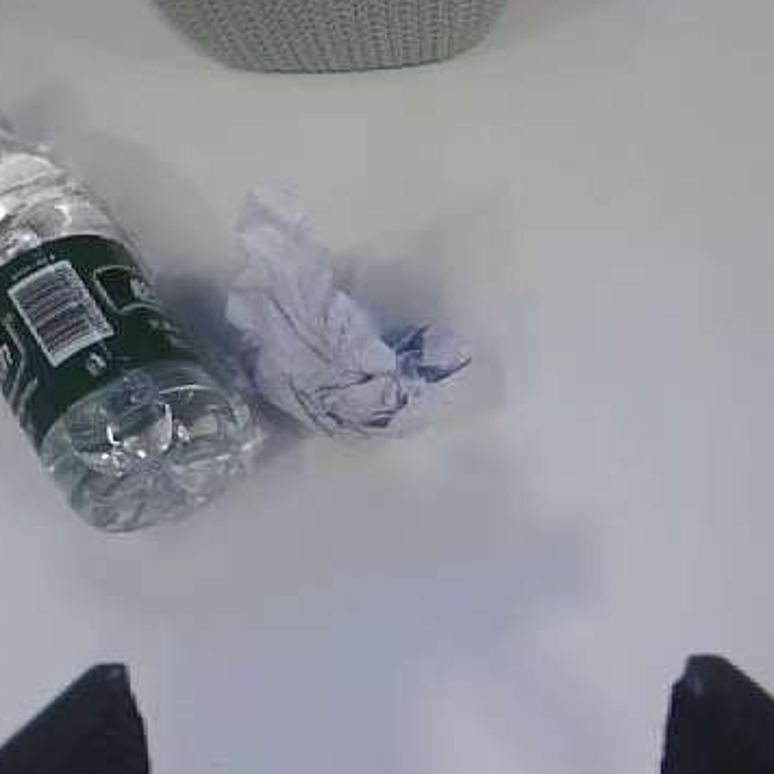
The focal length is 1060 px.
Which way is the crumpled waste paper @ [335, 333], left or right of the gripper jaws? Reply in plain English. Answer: Easy: left.
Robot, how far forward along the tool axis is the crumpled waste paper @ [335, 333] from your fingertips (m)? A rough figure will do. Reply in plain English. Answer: About 0.20 m, forward only.
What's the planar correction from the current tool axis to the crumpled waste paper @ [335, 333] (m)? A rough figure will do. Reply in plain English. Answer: It's 0.01 m to the left and 0.02 m down.
